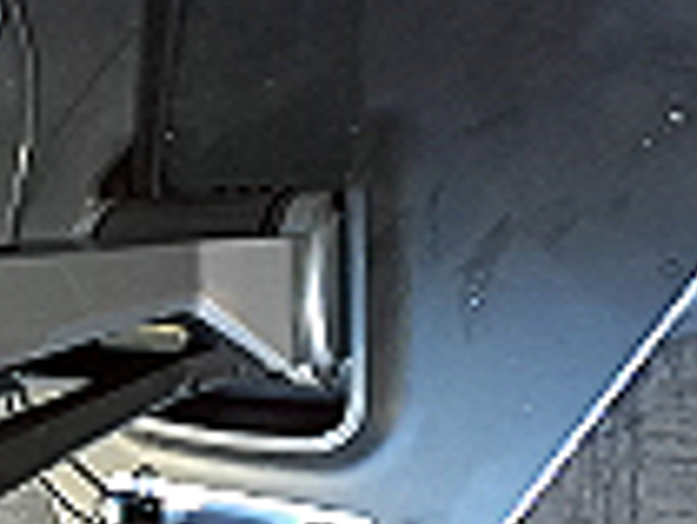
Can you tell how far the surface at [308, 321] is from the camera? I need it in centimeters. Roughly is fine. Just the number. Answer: 34
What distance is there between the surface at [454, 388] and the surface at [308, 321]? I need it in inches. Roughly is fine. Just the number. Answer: 5
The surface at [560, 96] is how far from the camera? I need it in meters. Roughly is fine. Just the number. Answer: 0.40
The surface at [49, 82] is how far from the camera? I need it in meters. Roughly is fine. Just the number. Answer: 0.50
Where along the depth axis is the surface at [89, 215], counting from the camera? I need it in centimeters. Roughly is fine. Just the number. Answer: 39
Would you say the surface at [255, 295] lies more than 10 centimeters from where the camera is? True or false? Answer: True.
